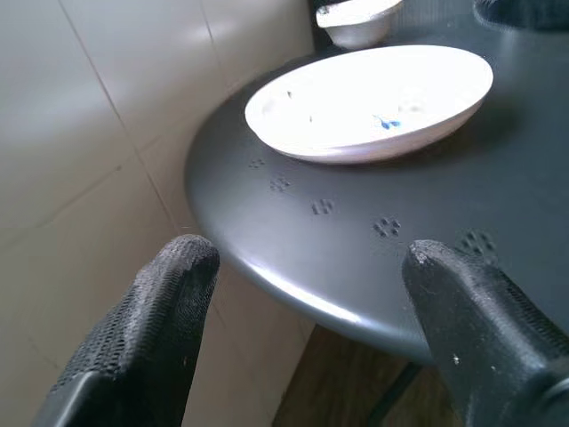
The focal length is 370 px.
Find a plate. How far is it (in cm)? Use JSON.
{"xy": [373, 99], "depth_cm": 38.9}
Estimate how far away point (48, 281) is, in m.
0.35
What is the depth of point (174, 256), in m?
0.09
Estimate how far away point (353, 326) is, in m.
0.20
